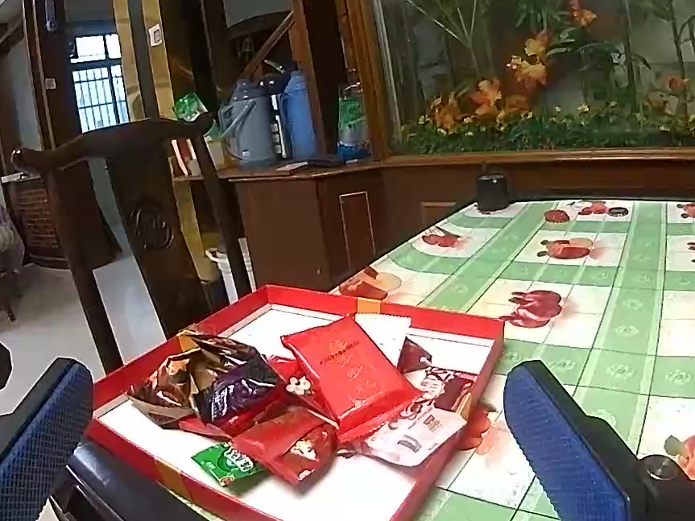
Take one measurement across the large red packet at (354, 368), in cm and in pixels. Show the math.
Actual size ≈ 5.8 cm
Edge pixels: (312, 395), (382, 351)
Apparent size = √((382 − 312)² + (395 − 351)²) = 83 px
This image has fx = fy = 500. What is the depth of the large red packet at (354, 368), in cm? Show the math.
Distance = focal length × actual size / apparent size = 500 × 5.8 / 83 = 34.9 cm
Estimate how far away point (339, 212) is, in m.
1.807
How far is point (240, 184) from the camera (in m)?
2.034
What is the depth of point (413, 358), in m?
0.380
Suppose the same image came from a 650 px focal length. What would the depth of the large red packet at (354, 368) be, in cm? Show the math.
Distance = focal length × actual size / apparent size = 650 × 5.8 / 83 = 45.4 cm
